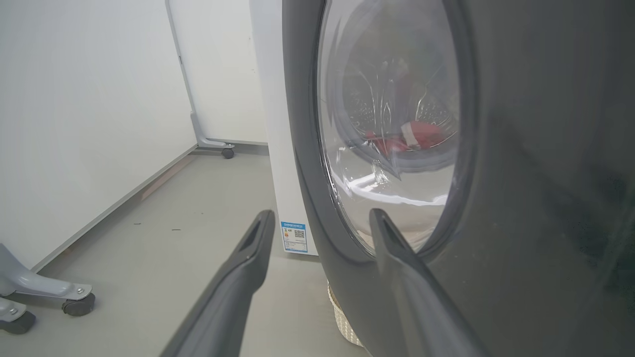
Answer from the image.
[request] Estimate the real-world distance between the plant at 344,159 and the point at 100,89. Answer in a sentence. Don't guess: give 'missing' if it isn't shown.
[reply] missing
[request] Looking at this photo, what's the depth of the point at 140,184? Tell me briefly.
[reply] Looks like 848 millimetres.
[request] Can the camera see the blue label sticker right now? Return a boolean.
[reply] true
